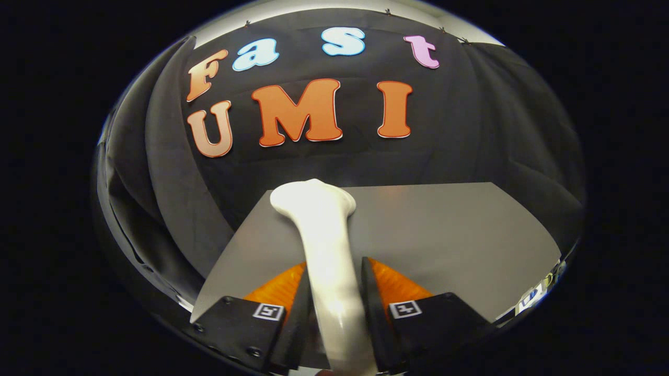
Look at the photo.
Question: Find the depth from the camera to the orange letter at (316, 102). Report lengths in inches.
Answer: Around 25.8 in.

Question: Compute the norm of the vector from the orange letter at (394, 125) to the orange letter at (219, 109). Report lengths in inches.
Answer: Around 34.9 in.

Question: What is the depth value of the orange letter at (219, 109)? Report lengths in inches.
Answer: Around 23.3 in.

